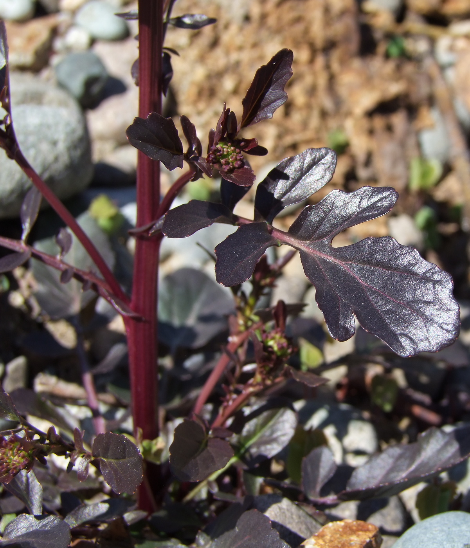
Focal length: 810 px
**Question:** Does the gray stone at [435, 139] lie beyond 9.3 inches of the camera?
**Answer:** yes

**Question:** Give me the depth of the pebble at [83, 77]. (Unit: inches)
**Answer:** 15

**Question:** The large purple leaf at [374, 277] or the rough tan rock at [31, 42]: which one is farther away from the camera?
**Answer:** rough tan rock

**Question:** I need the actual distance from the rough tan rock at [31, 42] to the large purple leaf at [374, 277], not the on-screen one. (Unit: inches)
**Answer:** 11

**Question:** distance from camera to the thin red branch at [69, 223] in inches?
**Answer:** 9

